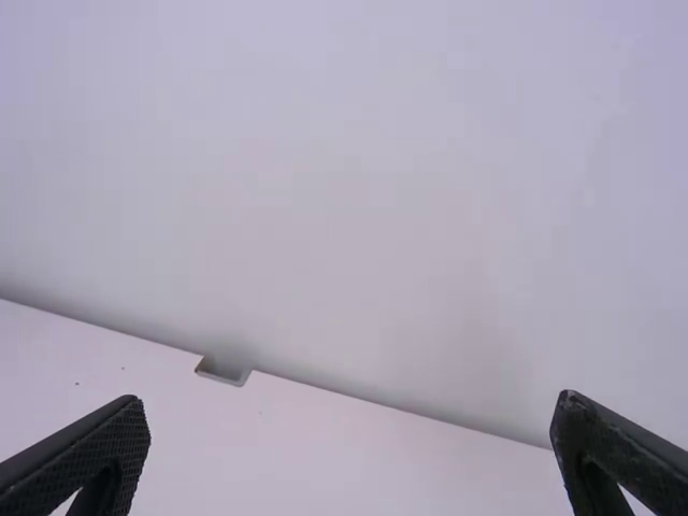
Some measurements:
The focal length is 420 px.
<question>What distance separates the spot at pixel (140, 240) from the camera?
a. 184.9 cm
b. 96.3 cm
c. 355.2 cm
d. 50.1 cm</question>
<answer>d.</answer>
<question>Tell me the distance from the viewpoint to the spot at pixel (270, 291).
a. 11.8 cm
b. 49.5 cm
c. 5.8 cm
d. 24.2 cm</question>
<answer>b.</answer>
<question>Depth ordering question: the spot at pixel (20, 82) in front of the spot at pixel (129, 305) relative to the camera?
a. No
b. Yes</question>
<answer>b.</answer>
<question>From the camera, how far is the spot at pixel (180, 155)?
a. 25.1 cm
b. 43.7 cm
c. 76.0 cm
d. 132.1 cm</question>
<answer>b.</answer>
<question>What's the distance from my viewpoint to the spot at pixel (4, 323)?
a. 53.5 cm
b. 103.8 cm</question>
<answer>a.</answer>
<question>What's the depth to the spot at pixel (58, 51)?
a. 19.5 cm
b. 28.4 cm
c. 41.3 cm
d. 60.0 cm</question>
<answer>c.</answer>
